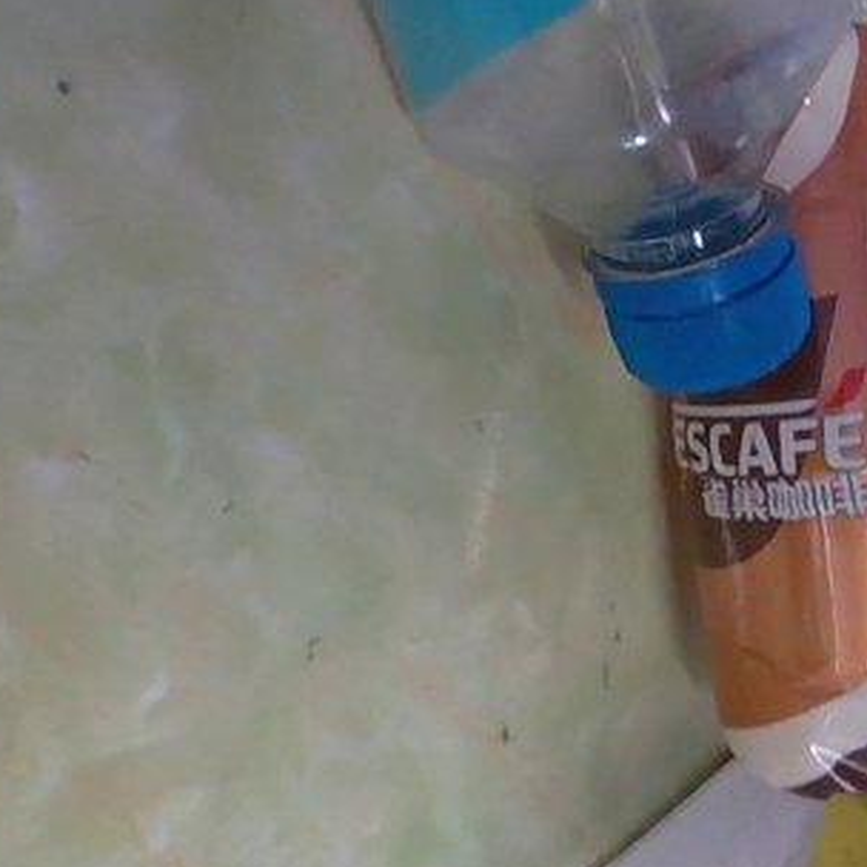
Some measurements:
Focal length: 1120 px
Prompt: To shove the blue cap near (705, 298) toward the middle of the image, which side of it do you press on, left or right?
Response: right

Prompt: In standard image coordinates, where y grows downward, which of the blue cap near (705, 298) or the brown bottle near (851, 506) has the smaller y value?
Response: the blue cap

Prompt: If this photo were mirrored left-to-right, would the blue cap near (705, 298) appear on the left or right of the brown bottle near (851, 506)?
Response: right

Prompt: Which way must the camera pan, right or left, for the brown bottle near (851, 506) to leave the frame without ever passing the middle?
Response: left

